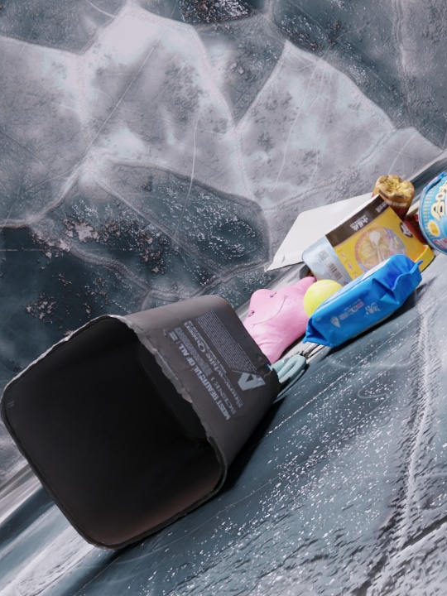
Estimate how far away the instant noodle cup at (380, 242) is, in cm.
103.8
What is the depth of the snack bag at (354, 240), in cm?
119.6
